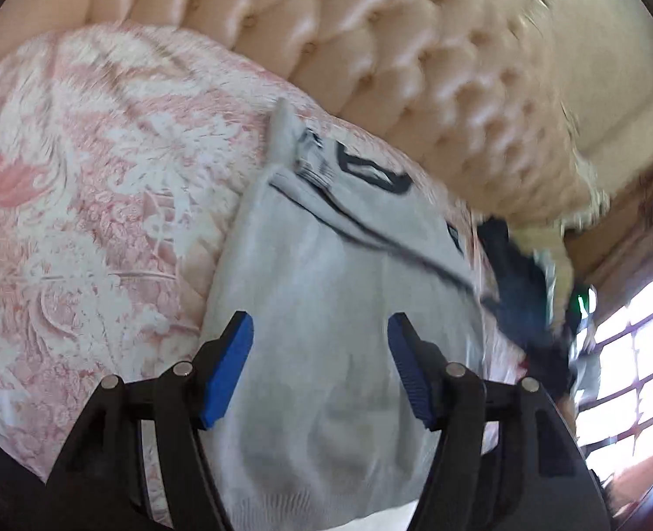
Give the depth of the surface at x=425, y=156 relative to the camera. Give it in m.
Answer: Its depth is about 0.594m.
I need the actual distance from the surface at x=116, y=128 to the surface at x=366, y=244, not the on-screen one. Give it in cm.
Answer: About 27.5cm, straight-line.
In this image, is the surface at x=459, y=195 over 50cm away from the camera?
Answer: Yes.
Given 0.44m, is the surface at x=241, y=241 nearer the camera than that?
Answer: Yes.
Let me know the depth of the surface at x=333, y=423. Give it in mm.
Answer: It's roughly 169mm from the lens.
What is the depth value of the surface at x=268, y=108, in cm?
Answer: The surface at x=268, y=108 sits about 32.9cm away.
